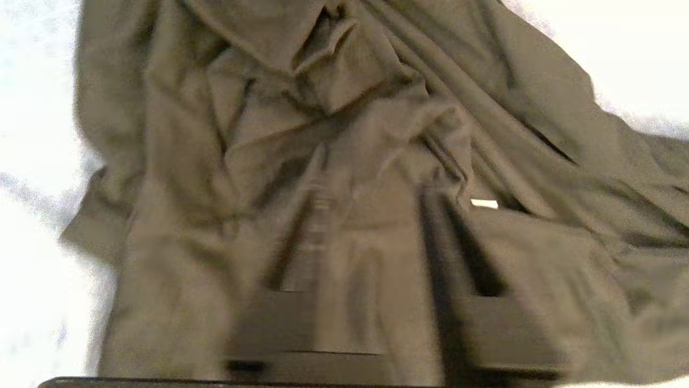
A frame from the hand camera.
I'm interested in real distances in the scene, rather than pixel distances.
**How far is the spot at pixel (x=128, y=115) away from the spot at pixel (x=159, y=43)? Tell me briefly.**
Roughly 1.3 in in a straight line.

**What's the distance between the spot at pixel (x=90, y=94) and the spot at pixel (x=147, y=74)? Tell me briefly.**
roughly 1.1 in

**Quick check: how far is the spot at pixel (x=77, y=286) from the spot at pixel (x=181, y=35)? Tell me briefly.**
Roughly 5.1 in in a straight line.

